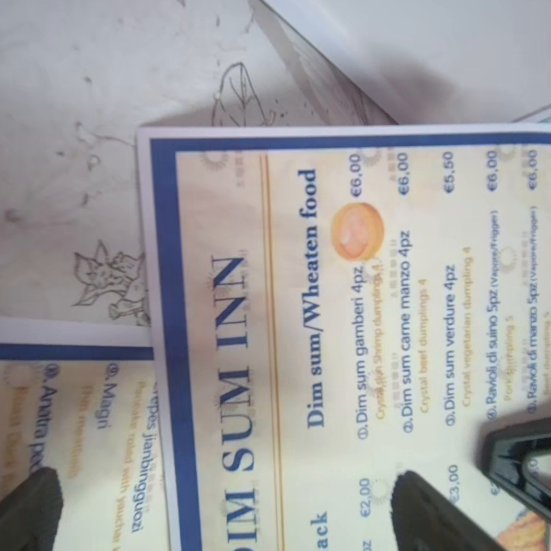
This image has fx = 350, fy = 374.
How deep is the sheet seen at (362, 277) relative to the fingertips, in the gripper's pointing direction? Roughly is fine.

5 cm.

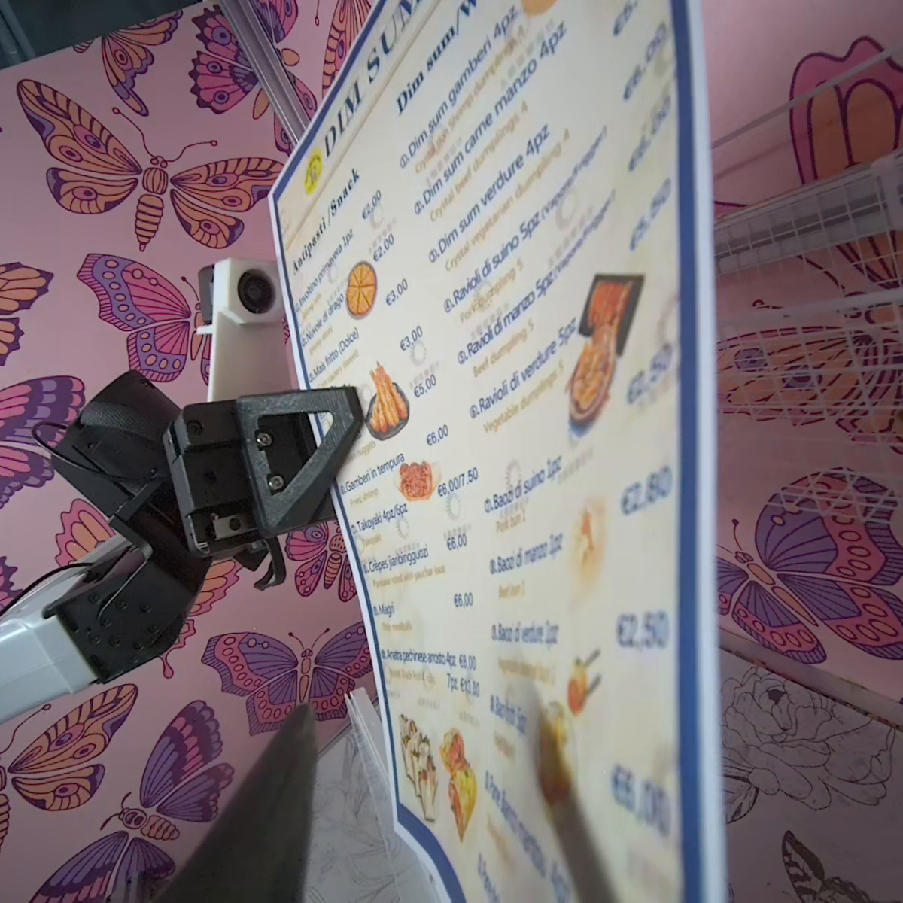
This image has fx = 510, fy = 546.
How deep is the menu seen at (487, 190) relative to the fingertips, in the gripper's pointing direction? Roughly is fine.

10 cm.

